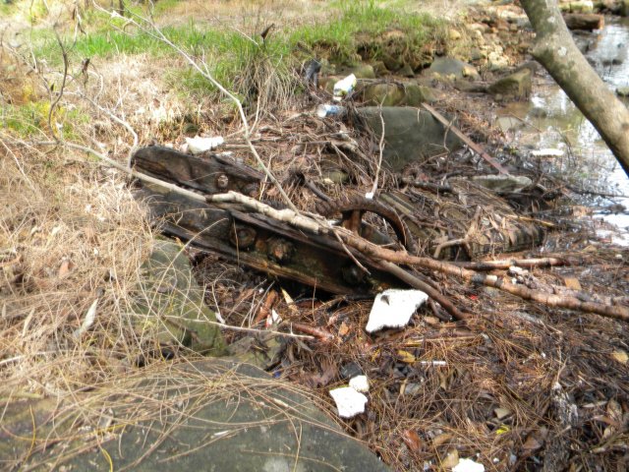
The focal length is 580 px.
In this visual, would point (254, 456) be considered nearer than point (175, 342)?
Yes

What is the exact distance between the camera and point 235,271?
3.65m

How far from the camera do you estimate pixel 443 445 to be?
2.71m

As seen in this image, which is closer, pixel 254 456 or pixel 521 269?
pixel 254 456

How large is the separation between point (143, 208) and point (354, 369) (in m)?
1.61

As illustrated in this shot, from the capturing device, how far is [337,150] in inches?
198

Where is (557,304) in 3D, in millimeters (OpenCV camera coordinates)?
(1276, 358, 3033)

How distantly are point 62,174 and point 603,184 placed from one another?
5.19m

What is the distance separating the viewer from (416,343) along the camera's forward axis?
319 cm

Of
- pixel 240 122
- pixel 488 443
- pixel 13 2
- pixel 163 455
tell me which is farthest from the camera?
pixel 13 2

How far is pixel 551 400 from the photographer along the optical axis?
2.93 m

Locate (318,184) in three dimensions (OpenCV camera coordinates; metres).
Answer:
(0.04, -0.42, 4.68)

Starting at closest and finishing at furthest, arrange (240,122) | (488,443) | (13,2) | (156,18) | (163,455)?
1. (163,455)
2. (488,443)
3. (240,122)
4. (13,2)
5. (156,18)

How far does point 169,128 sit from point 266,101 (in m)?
1.00

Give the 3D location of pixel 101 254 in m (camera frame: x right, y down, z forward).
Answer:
(-1.15, 0.10, 3.13)

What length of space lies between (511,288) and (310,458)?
1.55 meters

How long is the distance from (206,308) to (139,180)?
1.48m

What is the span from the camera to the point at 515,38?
429 inches

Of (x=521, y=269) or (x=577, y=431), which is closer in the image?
(x=577, y=431)

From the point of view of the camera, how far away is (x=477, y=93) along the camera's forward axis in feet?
27.8

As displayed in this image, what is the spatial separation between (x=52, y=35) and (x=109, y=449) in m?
7.45

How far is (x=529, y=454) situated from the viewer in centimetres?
270

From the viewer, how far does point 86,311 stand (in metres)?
2.76
